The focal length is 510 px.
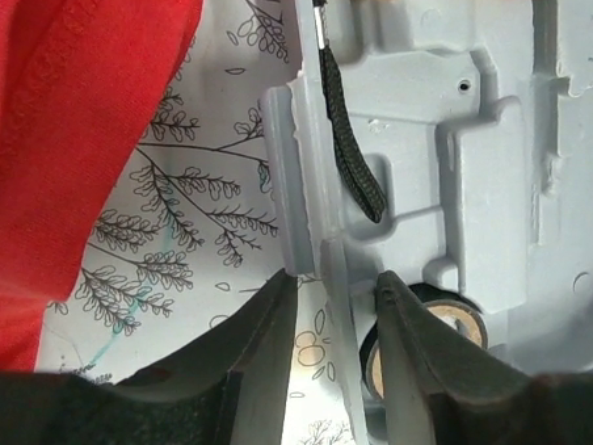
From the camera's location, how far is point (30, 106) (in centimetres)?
8.9

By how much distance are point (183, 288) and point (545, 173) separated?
0.380 feet

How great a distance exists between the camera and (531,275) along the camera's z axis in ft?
0.560

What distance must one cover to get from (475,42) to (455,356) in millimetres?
84

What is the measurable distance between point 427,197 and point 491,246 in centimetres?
2.5

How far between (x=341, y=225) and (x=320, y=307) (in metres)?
0.032

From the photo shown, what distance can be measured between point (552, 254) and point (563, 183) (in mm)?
26

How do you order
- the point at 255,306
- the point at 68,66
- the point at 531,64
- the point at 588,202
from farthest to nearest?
the point at 588,202 > the point at 531,64 > the point at 255,306 > the point at 68,66

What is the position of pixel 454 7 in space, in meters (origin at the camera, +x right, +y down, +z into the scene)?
(0.038, -0.052, 0.120)

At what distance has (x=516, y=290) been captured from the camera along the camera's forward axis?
155 mm

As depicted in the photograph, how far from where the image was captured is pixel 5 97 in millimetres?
86

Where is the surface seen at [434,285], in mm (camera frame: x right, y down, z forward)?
(42, 19, 151)

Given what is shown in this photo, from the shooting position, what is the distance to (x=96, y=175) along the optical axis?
0.098 m

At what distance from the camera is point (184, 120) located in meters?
0.133

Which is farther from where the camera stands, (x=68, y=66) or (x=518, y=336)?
(x=518, y=336)

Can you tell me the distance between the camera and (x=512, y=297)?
0.511 feet

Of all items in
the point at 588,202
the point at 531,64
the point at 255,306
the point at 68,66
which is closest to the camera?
the point at 68,66

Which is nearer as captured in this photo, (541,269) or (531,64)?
(531,64)

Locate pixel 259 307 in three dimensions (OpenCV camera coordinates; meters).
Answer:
(-0.008, 0.018, 0.112)

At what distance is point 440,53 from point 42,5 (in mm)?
89

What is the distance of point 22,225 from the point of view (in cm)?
9.2

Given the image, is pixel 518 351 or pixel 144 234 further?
pixel 518 351

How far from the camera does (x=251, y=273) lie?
151 millimetres
